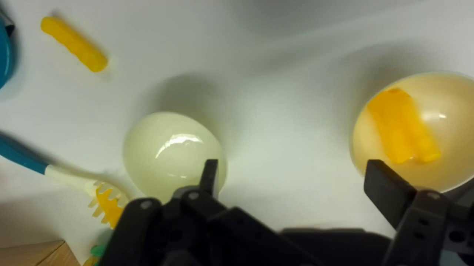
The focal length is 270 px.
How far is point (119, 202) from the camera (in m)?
0.253
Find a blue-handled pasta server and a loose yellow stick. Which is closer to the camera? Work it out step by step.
Blue-handled pasta server: at (70, 178), depth: about 26.3 cm
Loose yellow stick: at (74, 44), depth: about 20.7 cm
Comparison: 20.7 < 26.3
Closer to the camera: loose yellow stick
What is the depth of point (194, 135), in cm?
23.1
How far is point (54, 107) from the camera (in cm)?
24.3
